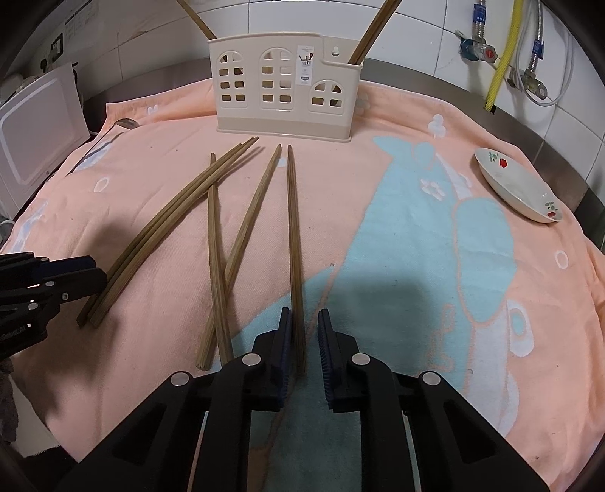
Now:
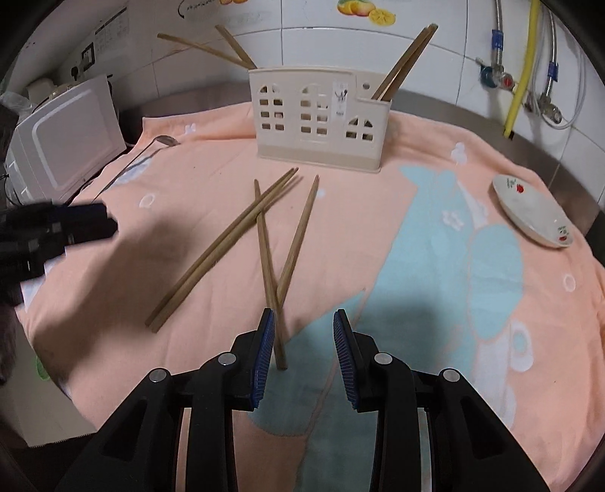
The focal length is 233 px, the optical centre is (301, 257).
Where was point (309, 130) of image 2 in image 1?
[271, 98]
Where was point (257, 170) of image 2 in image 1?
[216, 143]
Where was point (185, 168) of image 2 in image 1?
[142, 148]
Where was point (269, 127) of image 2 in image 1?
[229, 98]
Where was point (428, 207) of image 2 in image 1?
[405, 176]
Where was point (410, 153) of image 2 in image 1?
[384, 124]
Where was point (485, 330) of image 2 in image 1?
[480, 310]
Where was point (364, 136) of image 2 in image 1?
[332, 102]
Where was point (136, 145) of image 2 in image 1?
[100, 133]
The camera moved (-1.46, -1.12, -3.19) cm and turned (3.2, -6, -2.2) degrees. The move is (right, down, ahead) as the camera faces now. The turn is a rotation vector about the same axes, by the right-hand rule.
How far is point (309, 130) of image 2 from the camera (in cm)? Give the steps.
Match in image 1: (271, 98)
Lens distortion: too large to triangulate
Estimated depth ≈ 28.2 cm
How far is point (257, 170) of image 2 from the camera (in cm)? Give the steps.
Match in image 1: (216, 143)
Lens distortion: too large to triangulate
Estimated depth ≈ 31.0 cm
